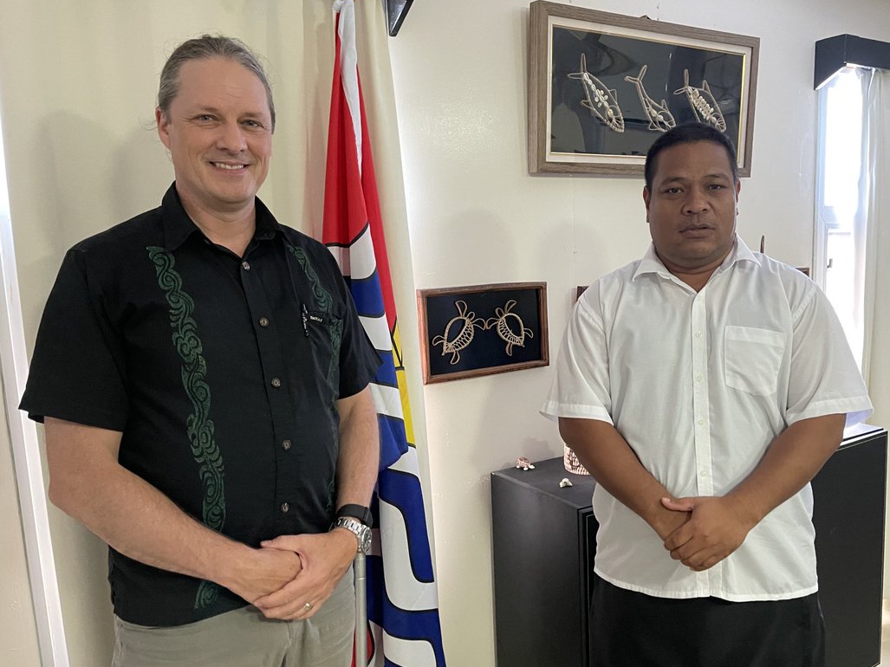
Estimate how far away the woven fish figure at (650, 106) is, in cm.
237.7
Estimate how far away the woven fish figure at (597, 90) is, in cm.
226.2
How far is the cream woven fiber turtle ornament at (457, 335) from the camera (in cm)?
212.1
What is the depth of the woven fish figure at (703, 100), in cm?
247.1
